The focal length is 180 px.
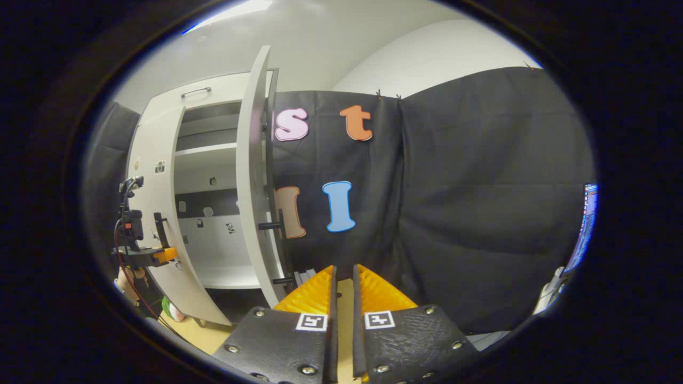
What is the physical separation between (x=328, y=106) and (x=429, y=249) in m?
1.254

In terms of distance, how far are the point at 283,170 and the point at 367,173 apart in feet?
1.737

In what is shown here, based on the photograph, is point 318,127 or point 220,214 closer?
point 220,214

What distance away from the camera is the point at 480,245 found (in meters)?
0.559

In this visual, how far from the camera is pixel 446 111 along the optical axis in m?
0.737

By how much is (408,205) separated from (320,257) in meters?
0.668

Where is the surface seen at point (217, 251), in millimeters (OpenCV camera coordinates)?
(-392, 197, 408)

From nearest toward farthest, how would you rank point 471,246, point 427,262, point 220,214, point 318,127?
point 220,214
point 471,246
point 427,262
point 318,127

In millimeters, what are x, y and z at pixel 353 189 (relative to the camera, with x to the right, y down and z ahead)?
(69, -47, 1076)

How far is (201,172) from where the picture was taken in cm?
40.1

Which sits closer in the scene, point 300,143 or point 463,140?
point 463,140

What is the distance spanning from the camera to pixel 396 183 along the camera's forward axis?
3.579 ft

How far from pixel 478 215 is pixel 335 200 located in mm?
806

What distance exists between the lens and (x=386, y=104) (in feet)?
3.679

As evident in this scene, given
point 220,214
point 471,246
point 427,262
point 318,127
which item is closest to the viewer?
point 220,214

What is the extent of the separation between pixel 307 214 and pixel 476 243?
941 mm

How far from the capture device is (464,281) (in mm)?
585

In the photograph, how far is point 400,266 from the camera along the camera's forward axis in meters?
1.067

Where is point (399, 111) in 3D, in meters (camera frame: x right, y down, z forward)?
(0.440, -0.742, 1.127)

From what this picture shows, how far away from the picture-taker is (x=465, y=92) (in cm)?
59.0

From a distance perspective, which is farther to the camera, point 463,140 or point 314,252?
point 314,252

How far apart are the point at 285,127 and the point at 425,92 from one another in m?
0.990

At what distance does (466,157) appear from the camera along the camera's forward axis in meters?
0.665
